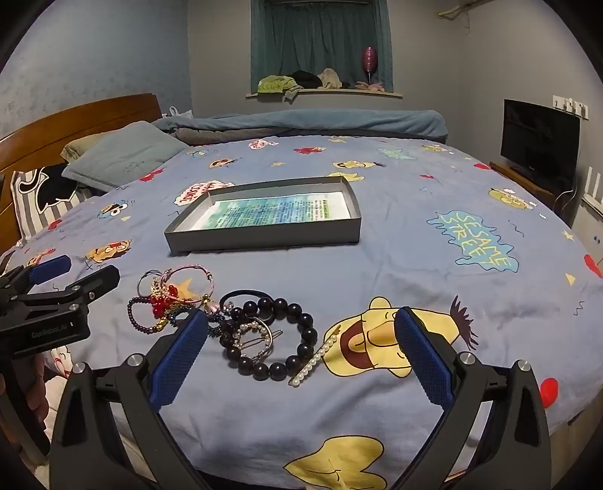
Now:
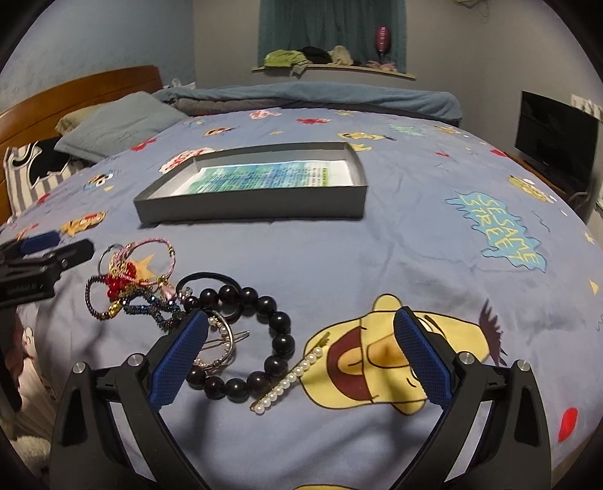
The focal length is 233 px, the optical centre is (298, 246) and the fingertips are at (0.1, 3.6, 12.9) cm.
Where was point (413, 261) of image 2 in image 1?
[399, 273]
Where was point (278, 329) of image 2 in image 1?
[304, 325]
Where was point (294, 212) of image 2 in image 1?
[304, 241]
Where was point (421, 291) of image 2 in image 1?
[405, 294]
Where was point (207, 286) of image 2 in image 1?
[248, 299]
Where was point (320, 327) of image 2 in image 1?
[334, 322]
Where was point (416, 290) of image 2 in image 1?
[401, 293]
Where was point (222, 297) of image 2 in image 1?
[260, 307]
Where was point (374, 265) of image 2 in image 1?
[368, 278]
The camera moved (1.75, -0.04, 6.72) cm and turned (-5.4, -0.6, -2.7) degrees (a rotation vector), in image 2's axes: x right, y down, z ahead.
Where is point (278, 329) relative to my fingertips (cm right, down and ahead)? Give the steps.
In image 1: (304, 325)
Lens distortion: small
Corrected for the turn = (304, 325) rotated by (5.4, 0.6, 2.7) degrees = (303, 301)
Disparity in y = 301 - 329 = -28 px
Pixels from centre = 301 - 246 = 55 px
Depth = (focal length * move down - pixels from centre * move ahead) / disparity = (233 * (-0.04) - 55 * 6.72) / (-28) = (-9.32 - 369.6) / (-28) = -378.92 / (-28) = 13.5 cm
Right of the camera ≈ -1.2 cm
Down from the camera ≈ 5.0 cm
Offset = (right, down, depth) - fingertips = (-1.2, 5.0, 13.5) - (0.1, 3.6, 12.9) = (-1.3, 1.4, 0.6) cm
Is that point where the fingertips would close? maybe
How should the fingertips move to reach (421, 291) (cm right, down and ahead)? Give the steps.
In image 1: (405, 294)
Lens distortion: too large to triangulate
Depth by eye ≈ 15.1 cm
Right of the camera ≈ 9.0 cm
Down from the camera ≈ 3.3 cm
Offset = (right, down, depth) - fingertips = (9.0, 3.3, 15.1) - (0.1, 3.6, 12.9) = (8.9, -0.3, 2.2) cm
Is that point where the fingertips would close? no
